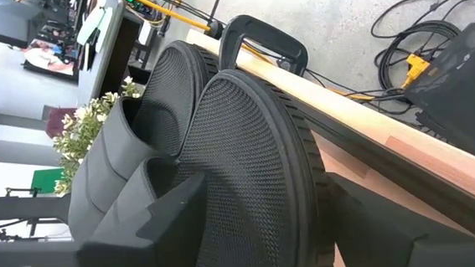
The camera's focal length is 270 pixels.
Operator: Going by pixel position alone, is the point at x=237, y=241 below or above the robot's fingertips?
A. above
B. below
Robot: B. below
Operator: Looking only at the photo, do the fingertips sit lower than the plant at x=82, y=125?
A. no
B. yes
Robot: B. yes
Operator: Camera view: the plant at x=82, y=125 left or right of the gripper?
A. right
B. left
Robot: B. left
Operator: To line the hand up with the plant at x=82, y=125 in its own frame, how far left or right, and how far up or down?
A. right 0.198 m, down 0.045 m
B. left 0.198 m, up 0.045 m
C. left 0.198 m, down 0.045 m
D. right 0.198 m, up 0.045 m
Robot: C. left 0.198 m, down 0.045 m
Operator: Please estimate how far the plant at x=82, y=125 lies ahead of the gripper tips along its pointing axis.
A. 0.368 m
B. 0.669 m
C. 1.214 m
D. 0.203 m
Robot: D. 0.203 m
